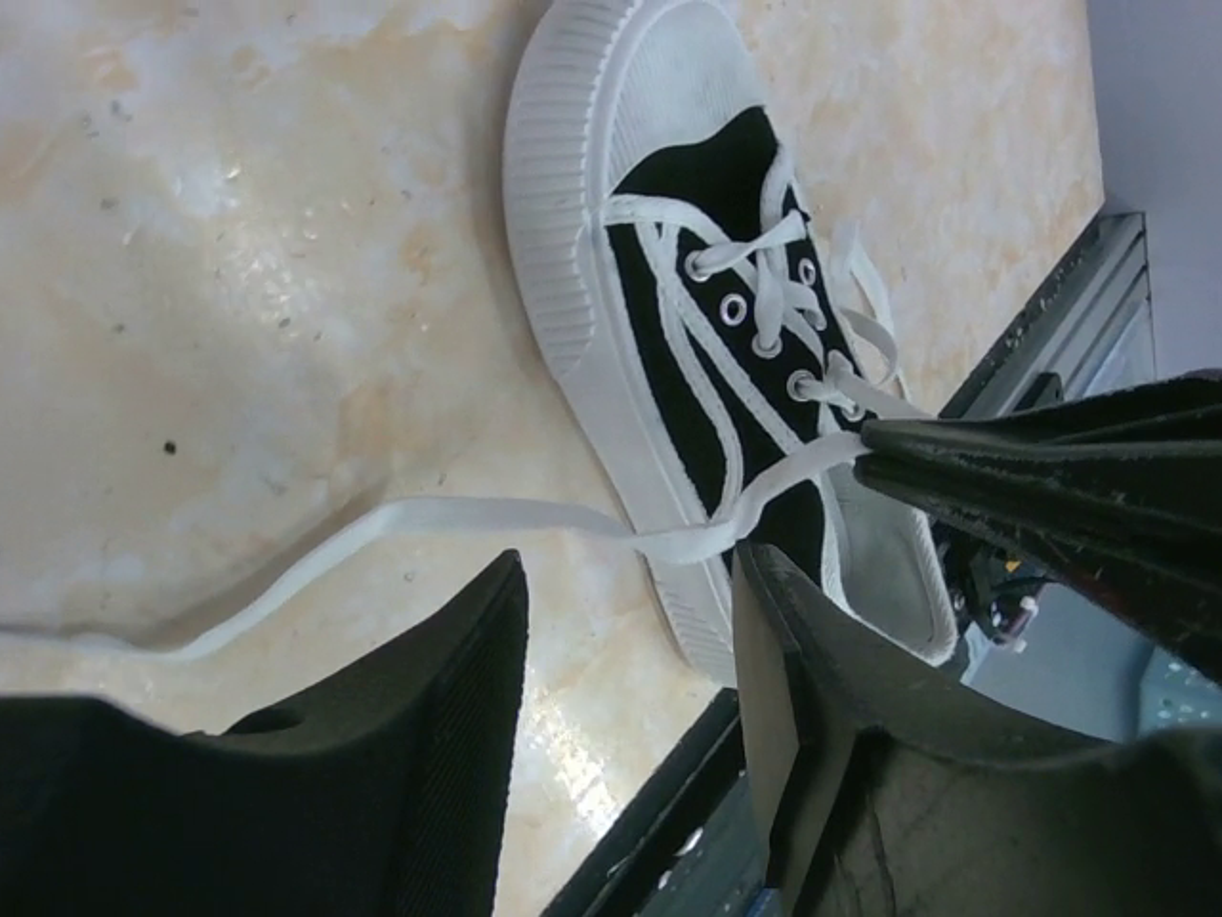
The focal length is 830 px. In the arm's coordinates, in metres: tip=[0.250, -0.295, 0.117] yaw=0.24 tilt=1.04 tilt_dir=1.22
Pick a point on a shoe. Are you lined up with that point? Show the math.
Shoe: at (690, 325)
Spot straight below the gripper: (377, 510)
Gap right in the picture ~ 0.070 m
Gap up in the picture ~ 0.051 m
Picture right, in the arm's axes = (cos(yaw), sin(yaw)) = (cos(0.24), sin(0.24)) = (0.971, 0.238)
Picture up, in the arm's axes = (-sin(yaw), cos(yaw)) = (-0.238, 0.971)
Move = gap right * picture right + gap up * picture up = 0.070 * (0.971, 0.238) + 0.051 * (-0.238, 0.971) = (0.056, 0.066) m
New position = tip + move = (0.250, -0.295) + (0.056, 0.066) = (0.306, -0.229) m
Length of the move = sqrt(0.056**2 + 0.066**2) = 0.087 m
Lined up (within 0.02 m)? 0.087 >= 0.02, so no
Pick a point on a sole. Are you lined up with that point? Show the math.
Sole: at (589, 335)
Spot straight below the gripper: (377, 510)
Gap right in the picture ~ 0.051 m
Gap up in the picture ~ 0.048 m
Picture right, in the arm's axes = (cos(yaw), sin(yaw)) = (cos(0.24), sin(0.24)) = (0.971, 0.238)
Picture up, in the arm's axes = (-sin(yaw), cos(yaw)) = (-0.238, 0.971)
Move = gap right * picture right + gap up * picture up = 0.051 * (0.971, 0.238) + 0.048 * (-0.238, 0.971) = (0.038, 0.059) m
New position = tip + move = (0.250, -0.295) + (0.038, 0.059) = (0.288, -0.236) m
Length of the move = sqrt(0.038**2 + 0.059**2) = 0.070 m
Lined up (within 0.02 m)? 0.070 >= 0.02, so no
